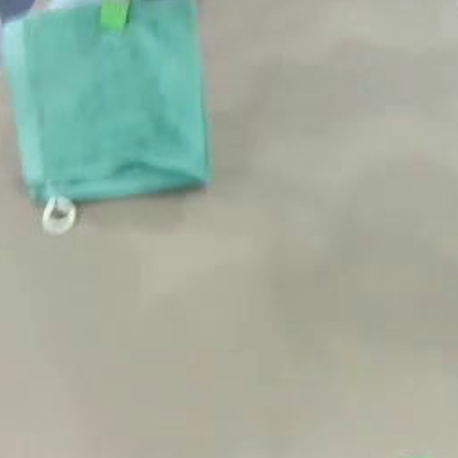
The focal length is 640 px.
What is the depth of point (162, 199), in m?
0.572
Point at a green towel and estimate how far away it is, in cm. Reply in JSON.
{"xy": [107, 103], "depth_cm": 54.1}
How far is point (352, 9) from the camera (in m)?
0.777
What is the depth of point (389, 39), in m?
0.735
